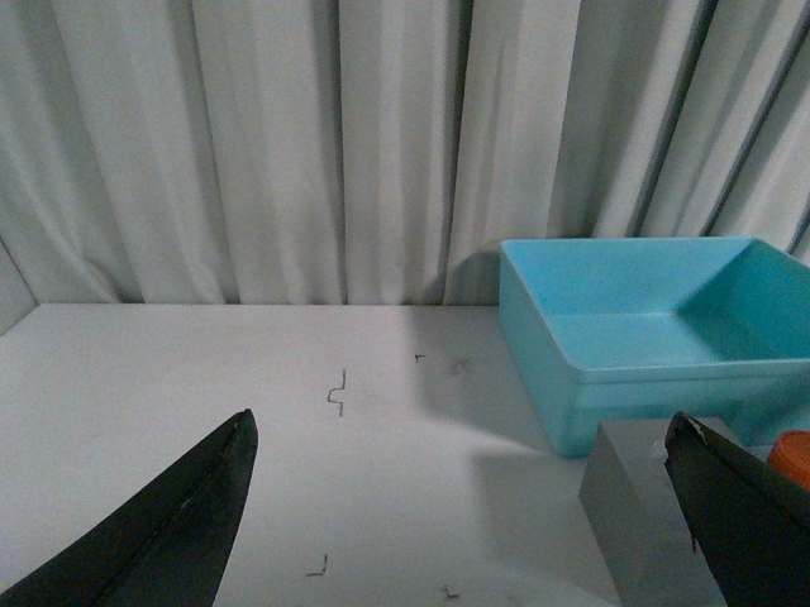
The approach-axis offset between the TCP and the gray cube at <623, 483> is 0.143 meters.
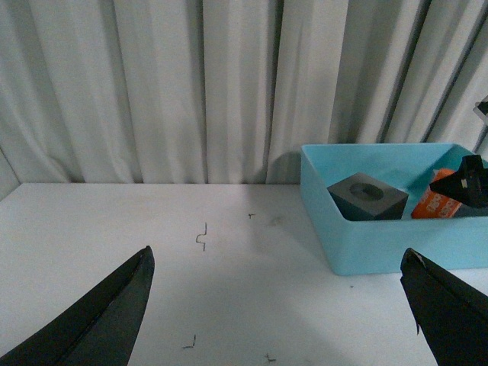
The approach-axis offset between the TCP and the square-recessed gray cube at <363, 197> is 0.313 meters.
